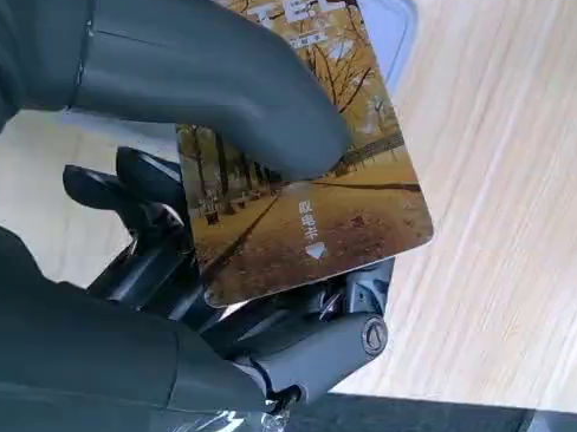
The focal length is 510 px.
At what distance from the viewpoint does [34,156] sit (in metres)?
0.206

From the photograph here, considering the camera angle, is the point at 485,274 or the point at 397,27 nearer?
the point at 397,27

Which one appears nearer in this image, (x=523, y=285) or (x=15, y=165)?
(x=15, y=165)

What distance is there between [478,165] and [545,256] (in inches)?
3.15

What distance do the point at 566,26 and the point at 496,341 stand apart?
0.584ft

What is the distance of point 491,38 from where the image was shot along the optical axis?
0.231m

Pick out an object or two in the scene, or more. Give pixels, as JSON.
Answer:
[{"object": "card", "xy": [309, 196]}]

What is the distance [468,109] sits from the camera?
0.239 meters

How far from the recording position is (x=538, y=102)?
0.816ft

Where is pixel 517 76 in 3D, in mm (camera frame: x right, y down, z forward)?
(112, -69, 240)

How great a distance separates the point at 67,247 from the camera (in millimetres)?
220

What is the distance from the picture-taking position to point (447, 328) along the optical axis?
0.915 feet

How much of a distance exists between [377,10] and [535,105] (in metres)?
0.109

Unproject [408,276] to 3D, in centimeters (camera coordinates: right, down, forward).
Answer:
(6.2, 3.1, 25.9)

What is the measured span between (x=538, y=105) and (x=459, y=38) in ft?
0.196

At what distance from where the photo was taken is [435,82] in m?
0.230

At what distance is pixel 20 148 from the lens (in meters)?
0.204
